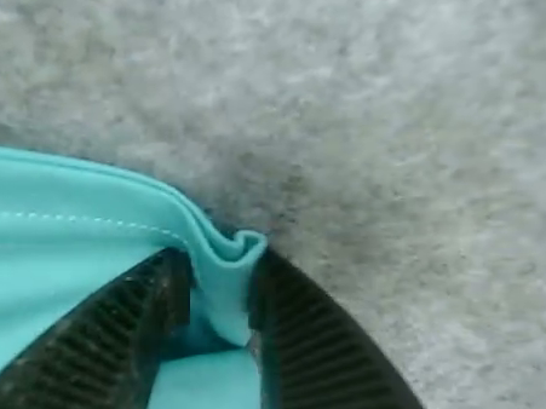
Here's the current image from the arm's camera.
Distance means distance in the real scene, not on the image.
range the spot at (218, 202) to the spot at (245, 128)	17mm
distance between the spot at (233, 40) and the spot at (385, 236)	49mm
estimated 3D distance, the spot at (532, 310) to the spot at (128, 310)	85mm
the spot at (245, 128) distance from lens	97mm
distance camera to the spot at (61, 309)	119mm
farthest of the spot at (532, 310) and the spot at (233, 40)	the spot at (532, 310)
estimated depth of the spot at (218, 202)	106mm
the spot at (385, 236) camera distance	111mm
